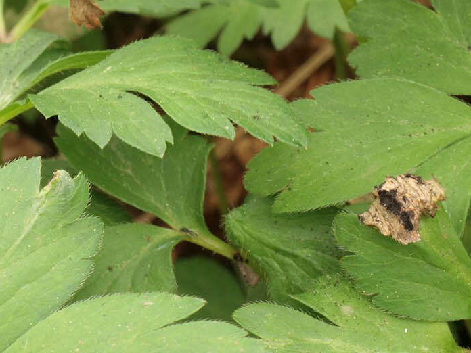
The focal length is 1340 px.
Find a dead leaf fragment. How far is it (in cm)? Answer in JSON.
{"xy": [402, 206], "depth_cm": 16.4}
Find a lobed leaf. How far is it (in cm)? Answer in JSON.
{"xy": [172, 91], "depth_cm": 17.0}
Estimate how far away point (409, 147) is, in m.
0.174
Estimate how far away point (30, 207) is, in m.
0.161
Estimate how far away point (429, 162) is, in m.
0.172
